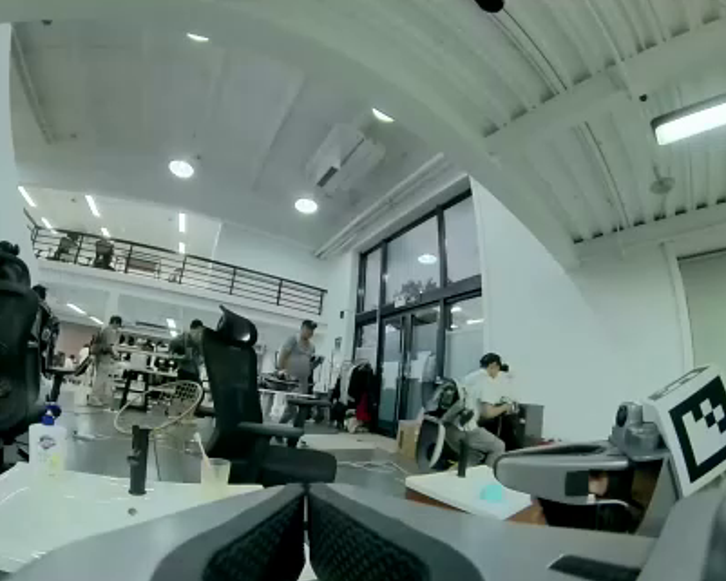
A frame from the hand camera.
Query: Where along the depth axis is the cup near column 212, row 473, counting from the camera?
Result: About 19.7 in.
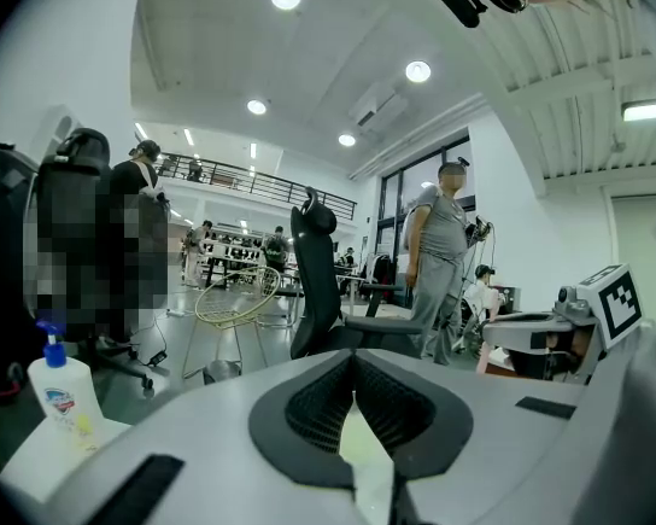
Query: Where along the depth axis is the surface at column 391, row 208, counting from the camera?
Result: About 220.1 in.
